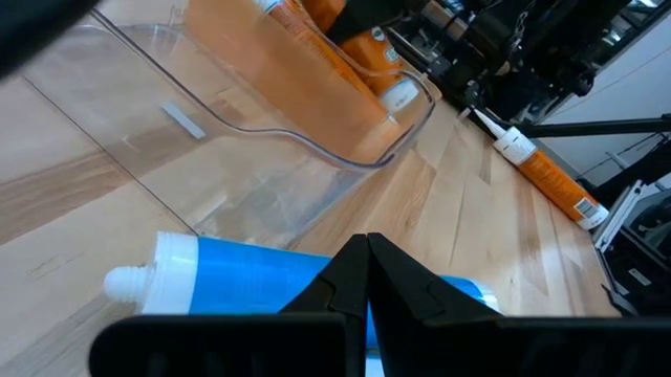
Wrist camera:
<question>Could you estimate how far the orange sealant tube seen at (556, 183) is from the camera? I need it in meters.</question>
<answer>0.62m.</answer>
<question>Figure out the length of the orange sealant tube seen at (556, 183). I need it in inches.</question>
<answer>Around 12in, longest side.</answer>
